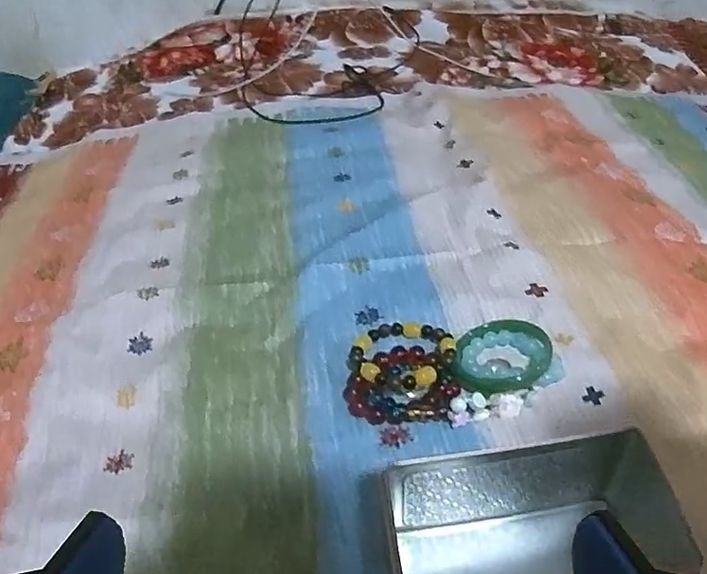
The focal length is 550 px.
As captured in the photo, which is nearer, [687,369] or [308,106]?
[687,369]

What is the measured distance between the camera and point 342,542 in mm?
285

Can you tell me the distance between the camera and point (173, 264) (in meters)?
0.51

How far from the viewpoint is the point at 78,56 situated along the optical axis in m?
0.97

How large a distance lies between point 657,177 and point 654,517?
516 mm

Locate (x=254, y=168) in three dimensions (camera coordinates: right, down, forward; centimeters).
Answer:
(-11.8, -14.5, 64.8)

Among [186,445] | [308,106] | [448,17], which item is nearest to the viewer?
[186,445]

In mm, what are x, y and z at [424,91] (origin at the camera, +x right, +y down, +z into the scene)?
(107, -301, 801)

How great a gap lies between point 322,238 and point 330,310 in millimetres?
105

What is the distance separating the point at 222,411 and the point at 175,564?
119 mm

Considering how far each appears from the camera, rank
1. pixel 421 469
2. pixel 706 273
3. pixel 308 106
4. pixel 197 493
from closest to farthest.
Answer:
pixel 421 469, pixel 197 493, pixel 706 273, pixel 308 106

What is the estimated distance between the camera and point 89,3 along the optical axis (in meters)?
0.91

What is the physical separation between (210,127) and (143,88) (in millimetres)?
242

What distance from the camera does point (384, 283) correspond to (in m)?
0.47

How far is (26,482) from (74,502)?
0.05 metres

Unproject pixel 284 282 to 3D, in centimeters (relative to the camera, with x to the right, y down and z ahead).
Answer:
(-5.9, -0.4, 47.7)

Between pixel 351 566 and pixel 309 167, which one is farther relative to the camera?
pixel 309 167

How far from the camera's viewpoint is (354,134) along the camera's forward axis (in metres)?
0.70

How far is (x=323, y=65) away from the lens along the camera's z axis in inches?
35.52

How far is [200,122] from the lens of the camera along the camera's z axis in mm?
777

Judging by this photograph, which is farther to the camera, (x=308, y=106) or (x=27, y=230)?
(x=308, y=106)

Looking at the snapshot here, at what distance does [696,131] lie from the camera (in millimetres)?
736

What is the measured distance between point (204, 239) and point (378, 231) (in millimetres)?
172
